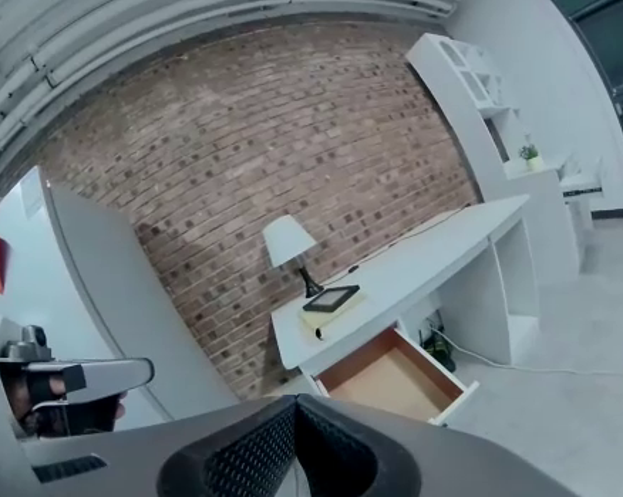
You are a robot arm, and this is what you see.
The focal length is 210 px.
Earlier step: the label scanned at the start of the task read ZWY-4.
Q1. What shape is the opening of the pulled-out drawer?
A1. Rectangular

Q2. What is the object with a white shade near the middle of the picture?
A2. A table lamp

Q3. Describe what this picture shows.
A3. A tilted wide-angle view of a room with a brick wall, a white desk holding a lamp and a dark frame-like object, an open drawer, and white furniture on both sides.

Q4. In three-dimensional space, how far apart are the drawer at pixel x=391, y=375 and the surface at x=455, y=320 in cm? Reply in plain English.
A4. Best guess: 69.7 cm.

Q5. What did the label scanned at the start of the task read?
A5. The label read ZWY-4.

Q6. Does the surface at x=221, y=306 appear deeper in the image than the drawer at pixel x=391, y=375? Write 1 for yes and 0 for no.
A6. 1

